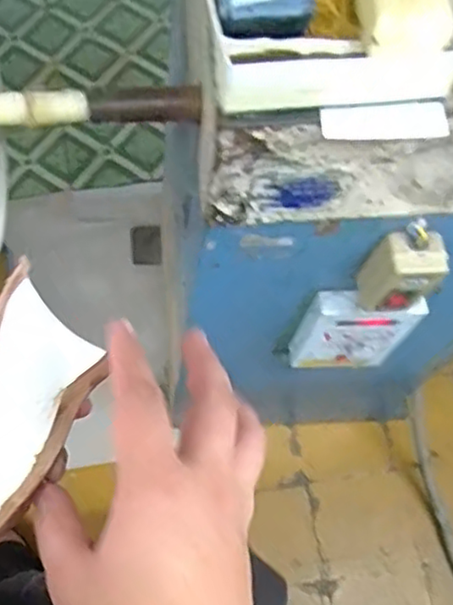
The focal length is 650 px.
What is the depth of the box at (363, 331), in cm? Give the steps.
Edge pixels: (289, 364), (426, 300)
Real span ≈ 20.8 cm
Span in pixels = √((426 - 289)² + (364 - 300)²) = 151 px
Depth = focal length · real span / span in pixels = 650 · 20.8 / 151 = 89.5 cm
